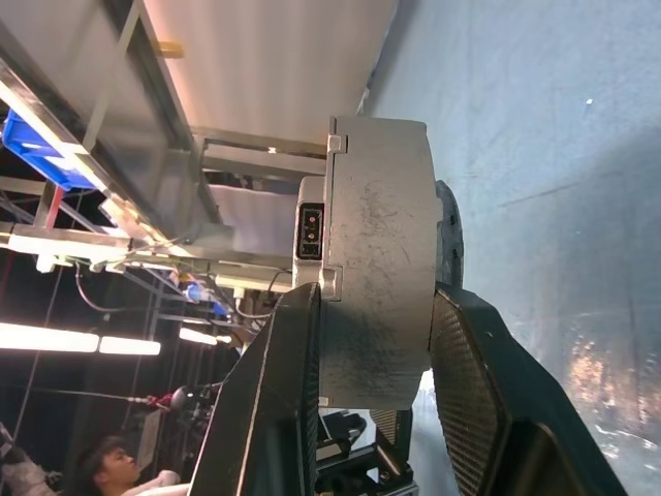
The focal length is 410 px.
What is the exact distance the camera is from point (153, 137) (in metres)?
0.76

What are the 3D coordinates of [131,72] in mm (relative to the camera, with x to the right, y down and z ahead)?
(-298, -269, 618)

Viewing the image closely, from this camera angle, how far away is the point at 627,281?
0.14 metres

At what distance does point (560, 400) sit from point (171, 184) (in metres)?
0.89

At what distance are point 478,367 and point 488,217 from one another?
207mm

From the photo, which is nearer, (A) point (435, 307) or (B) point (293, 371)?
(B) point (293, 371)

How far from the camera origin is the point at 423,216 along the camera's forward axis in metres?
0.10

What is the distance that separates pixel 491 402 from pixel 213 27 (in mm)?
963

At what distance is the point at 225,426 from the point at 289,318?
0.93 inches

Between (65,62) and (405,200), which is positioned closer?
(405,200)

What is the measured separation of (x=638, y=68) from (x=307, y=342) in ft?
0.55

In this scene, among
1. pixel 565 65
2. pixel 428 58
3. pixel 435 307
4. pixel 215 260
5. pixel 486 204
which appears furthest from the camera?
pixel 215 260

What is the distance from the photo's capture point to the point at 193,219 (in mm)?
976

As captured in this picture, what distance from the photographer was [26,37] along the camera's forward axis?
407 millimetres

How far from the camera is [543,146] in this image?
0.21 meters

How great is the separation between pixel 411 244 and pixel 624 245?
105 millimetres

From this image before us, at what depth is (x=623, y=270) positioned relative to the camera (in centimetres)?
14.7

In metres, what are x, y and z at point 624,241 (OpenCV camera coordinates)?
(0.109, -0.003, 0.148)

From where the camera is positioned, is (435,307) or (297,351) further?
(435,307)

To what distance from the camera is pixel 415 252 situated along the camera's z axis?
9.3cm

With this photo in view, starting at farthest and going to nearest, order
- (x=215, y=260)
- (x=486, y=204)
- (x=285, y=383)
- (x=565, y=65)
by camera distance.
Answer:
(x=215, y=260) → (x=486, y=204) → (x=565, y=65) → (x=285, y=383)

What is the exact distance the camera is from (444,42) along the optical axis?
39.4 centimetres

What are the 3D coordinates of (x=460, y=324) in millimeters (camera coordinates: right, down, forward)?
(25, 14, 76)
